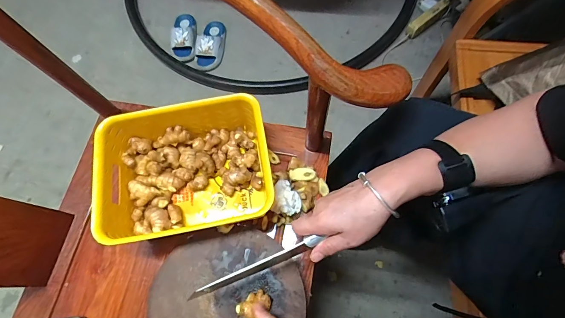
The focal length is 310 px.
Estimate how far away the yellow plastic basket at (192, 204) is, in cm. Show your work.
Edges: (92, 185), (268, 152)
True size across the view ≈ 29.3 cm
Size in the image = sqrt((268 - 92)^2 + (185 - 152)^2) = 179 px
Depth = focal length * true size / size in the image = 310 * 29.3 / 179 = 50.7 cm
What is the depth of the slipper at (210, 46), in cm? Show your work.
Edges: (213, 21), (206, 71)
True size across the view ≈ 19.2 cm
Size in the image = sqrt((213 - 206)^2 + (71 - 21)^2) = 50 px
Depth = focal length * true size / size in the image = 310 * 19.2 / 50 = 119.0 cm
